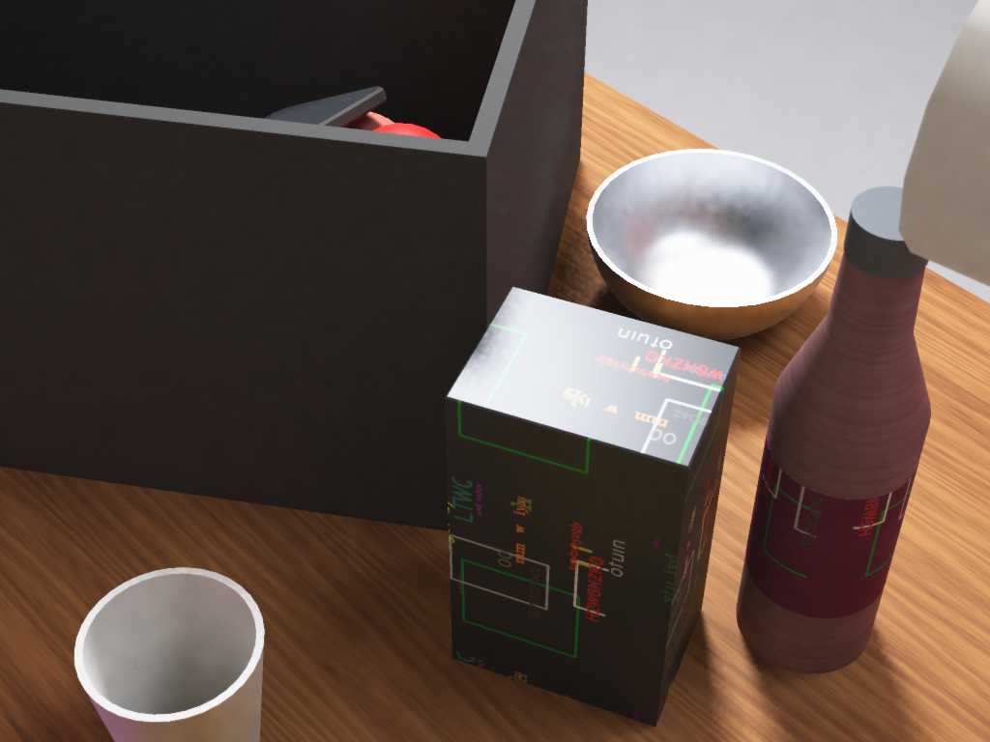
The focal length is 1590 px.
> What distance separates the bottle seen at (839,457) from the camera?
Approximately 59.3 centimeters.
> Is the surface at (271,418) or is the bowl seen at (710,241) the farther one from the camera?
The bowl seen at (710,241).
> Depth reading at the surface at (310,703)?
Approximately 67.7 centimeters.
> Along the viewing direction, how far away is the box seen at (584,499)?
Approximately 58.7 centimeters.
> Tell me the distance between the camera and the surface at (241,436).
Approximately 72.5 centimeters.
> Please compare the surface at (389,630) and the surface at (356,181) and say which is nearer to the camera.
The surface at (356,181).
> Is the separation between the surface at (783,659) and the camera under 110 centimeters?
Yes.
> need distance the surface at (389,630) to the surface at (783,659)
Approximately 17.3 centimeters.
